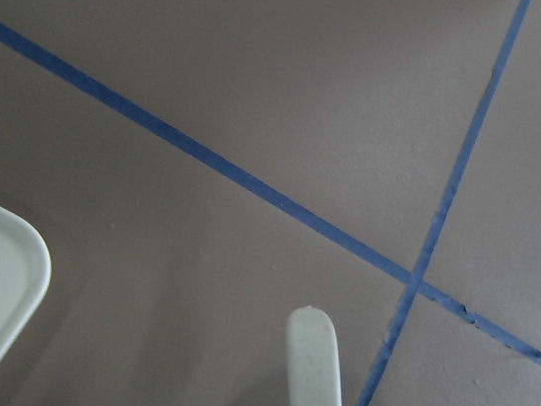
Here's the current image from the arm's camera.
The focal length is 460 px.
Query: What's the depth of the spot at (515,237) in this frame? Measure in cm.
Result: It's 36.3 cm away.
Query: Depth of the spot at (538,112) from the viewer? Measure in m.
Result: Approximately 0.391 m.
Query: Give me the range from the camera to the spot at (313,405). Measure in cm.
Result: It's roughly 15.1 cm from the lens.
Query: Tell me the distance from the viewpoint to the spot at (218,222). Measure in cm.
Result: Estimated at 29.0 cm.
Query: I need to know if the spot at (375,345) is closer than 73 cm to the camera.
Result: yes
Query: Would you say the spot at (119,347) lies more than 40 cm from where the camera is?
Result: no
